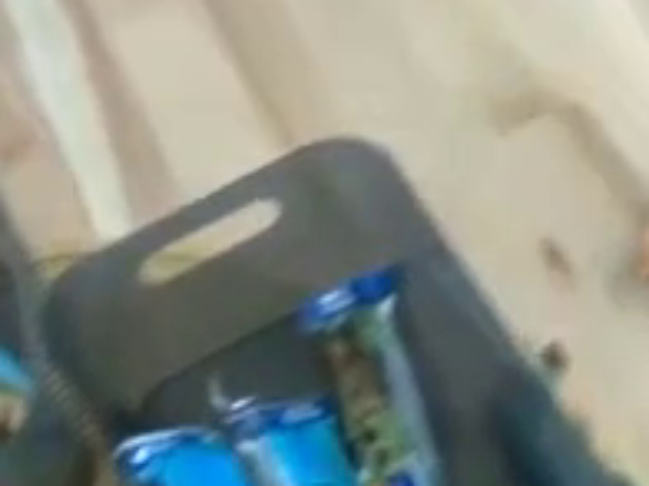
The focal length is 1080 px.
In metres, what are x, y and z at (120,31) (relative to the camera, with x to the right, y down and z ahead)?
(-0.106, -0.108, 0.568)

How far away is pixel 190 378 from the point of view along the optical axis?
1.439 feet

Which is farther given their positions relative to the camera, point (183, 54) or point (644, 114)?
point (183, 54)

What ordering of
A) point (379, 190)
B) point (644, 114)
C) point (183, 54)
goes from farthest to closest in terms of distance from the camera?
point (183, 54)
point (644, 114)
point (379, 190)

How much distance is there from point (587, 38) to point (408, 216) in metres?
0.172

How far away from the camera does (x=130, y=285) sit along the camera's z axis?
1.312 ft

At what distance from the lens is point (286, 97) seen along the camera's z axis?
522 mm

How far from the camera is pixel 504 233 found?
45.9cm

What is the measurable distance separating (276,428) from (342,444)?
1.02 inches

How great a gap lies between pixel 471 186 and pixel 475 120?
0.118 ft

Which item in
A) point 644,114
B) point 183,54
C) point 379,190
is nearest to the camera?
point 379,190

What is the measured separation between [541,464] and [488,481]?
0.067 feet

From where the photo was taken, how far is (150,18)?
1.871ft

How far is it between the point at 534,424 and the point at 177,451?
0.131 metres

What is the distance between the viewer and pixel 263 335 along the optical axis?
43.8 cm

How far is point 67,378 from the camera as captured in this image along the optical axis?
380 mm

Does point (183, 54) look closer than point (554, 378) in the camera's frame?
No

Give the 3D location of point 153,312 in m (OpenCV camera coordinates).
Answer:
(-0.066, 0.027, 0.415)

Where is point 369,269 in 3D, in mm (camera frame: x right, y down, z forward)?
(17, 11, 426)

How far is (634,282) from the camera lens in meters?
0.435

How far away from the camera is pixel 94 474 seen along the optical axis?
16.59 inches

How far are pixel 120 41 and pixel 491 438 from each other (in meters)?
0.297
